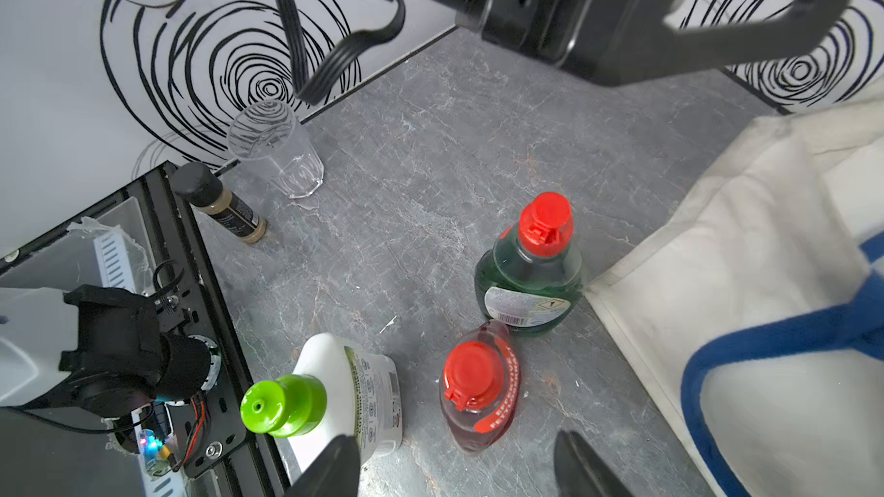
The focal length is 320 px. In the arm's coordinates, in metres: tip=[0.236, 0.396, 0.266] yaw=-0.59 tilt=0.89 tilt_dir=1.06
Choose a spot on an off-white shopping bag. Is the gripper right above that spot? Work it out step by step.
Off-white shopping bag: pixel (754, 276)
Going straight down, the gripper lands at: (473, 434)
Error right in the image ≈ 0.157 m
Error up in the image ≈ 0.076 m
Image right, in the arm's axes = (cos(yaw), sin(yaw)) = (cos(-0.59), sin(-0.59)) = (0.831, -0.556)
Image up, in the arm's axes = (-sin(yaw), cos(yaw)) = (0.556, 0.831)
Move = error right × image right + error up × image up = 0.157 × (0.831, -0.556) + 0.076 × (0.556, 0.831) = (0.173, -0.024) m
Target = tip + move = (0.236, 0.396) + (0.173, -0.024) = (0.409, 0.372) m
Length of the move = √(0.173² + (-0.024)²) = 0.175 m
Lined up (within 0.02 m)? 0.175 ≥ 0.02, so no
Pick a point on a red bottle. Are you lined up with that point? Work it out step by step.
Red bottle: pixel (478, 396)
Going straight down, the gripper lands at: (473, 434)
Error right in the image ≈ 0.005 m
Error up in the image ≈ 0.016 m
Image right, in the arm's axes = (cos(yaw), sin(yaw)) = (cos(-0.59), sin(-0.59)) = (0.831, -0.556)
Image up, in the arm's axes = (-sin(yaw), cos(yaw)) = (0.556, 0.831)
Move = error right × image right + error up × image up = 0.005 × (0.831, -0.556) + 0.016 × (0.556, 0.831) = (0.013, 0.011) m
Target = tip + move = (0.236, 0.396) + (0.013, 0.011) = (0.249, 0.407) m
Length of the move = √(0.013² + 0.011²) = 0.017 m
Lined up (within 0.02 m)? 0.017 < 0.02, so yes
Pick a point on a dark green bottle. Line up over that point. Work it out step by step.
Dark green bottle: pixel (529, 276)
Going straight down, the gripper lands at: (473, 434)
Error right in the image ≈ 0.037 m
Error up in the image ≈ 0.086 m
Image right, in the arm's axes = (cos(yaw), sin(yaw)) = (cos(-0.59), sin(-0.59)) = (0.831, -0.556)
Image up, in the arm's axes = (-sin(yaw), cos(yaw)) = (0.556, 0.831)
Move = error right × image right + error up × image up = 0.037 × (0.831, -0.556) + 0.086 × (0.556, 0.831) = (0.079, 0.051) m
Target = tip + move = (0.236, 0.396) + (0.079, 0.051) = (0.315, 0.447) m
Length of the move = √(0.079² + 0.051²) = 0.094 m
Lined up to begin with (within 0.02 m)? 0.094 ≥ 0.02, so no
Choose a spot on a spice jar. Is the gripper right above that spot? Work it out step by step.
Spice jar: pixel (221, 203)
Going straight down, the gripper lands at: (473, 434)
Error right in the image ≈ -0.284 m
Error up in the image ≈ 0.212 m
Image right, in the arm's axes = (cos(yaw), sin(yaw)) = (cos(-0.59), sin(-0.59)) = (0.831, -0.556)
Image up, in the arm's axes = (-sin(yaw), cos(yaw)) = (0.556, 0.831)
Move = error right × image right + error up × image up = -0.284 × (0.831, -0.556) + 0.212 × (0.556, 0.831) = (-0.118, 0.334) m
Target = tip + move = (0.236, 0.396) + (-0.118, 0.334) = (0.118, 0.730) m
Length of the move = √((-0.118)² + 0.334²) = 0.354 m
Lined up (within 0.02 m)? 0.354 ≥ 0.02, so no
